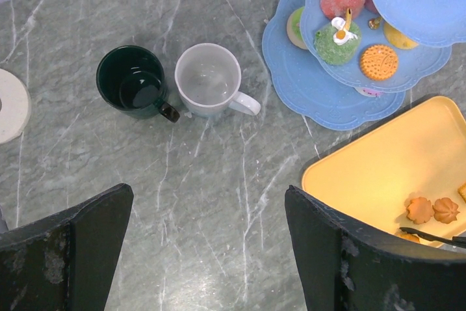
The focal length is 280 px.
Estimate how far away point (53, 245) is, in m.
0.080
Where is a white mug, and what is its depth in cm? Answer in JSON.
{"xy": [208, 73], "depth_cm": 43.6}
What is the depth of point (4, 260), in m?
0.062
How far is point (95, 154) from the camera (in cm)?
44.5
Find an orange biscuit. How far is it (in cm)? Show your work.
Pixel: (378, 57)
Endpoints: (360, 62), (398, 62)
Apparent size = 398 - 360 = 38 px
Real size ~ 4.9 cm
Distance from the camera = focal length * real size / apparent size = 280 * 4.9 / 38 = 36.1 cm
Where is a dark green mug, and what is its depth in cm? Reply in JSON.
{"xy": [132, 86], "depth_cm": 44.3}
